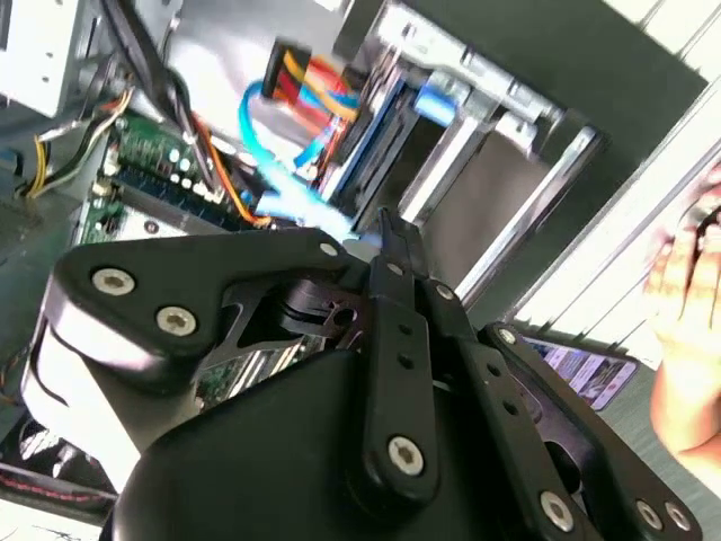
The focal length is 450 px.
### Between point (496, 194) and point (545, 335), what's the distance in mm?
234 millimeters

### camera to point (383, 361) distance pls
I need it in mm.
81 millimeters

### point (496, 194) vs point (232, 149), which is further away
point (232, 149)

### Does the camera see point (545, 335) at a greater distance than point (559, 196)? (yes/no)
yes

